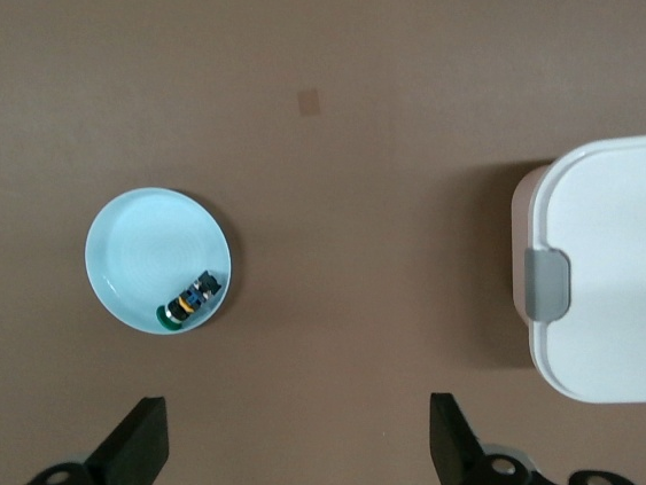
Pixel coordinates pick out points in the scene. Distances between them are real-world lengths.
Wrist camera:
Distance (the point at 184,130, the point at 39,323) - 13.1 inches
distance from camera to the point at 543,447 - 22.7 inches
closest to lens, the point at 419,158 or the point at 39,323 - the point at 419,158
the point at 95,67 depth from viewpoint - 21.0 inches
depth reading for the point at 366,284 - 21.8 inches
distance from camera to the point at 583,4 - 18.7 inches
